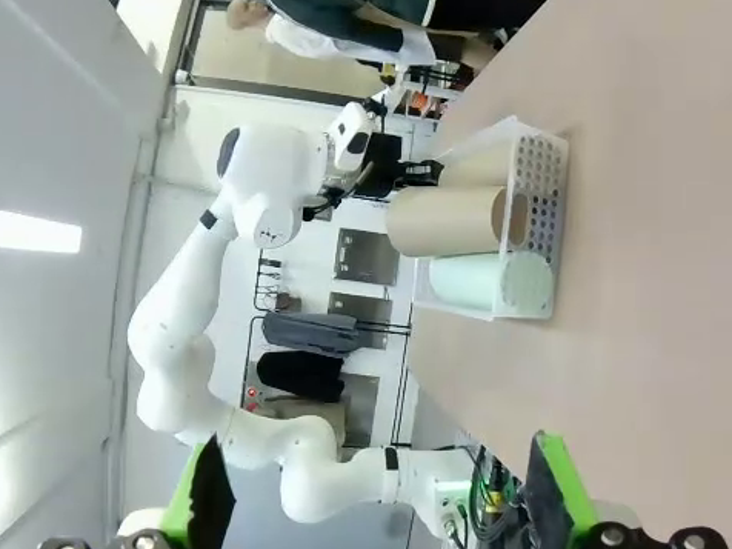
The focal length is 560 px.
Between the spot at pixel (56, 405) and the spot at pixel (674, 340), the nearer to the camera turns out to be the spot at pixel (674, 340).
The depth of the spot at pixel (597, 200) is 50.0 cm.
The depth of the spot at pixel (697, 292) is 33.8 cm.
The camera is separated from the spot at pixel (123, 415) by 403.0 cm.
